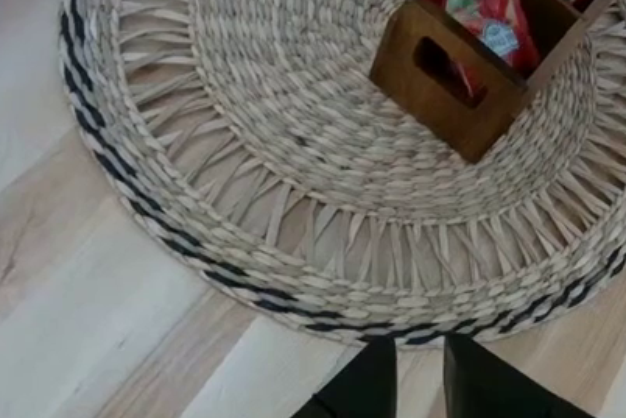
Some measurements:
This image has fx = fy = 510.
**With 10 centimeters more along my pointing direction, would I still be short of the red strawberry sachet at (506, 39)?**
yes

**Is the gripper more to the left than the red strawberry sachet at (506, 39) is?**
yes

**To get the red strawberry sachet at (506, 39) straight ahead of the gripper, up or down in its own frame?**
up

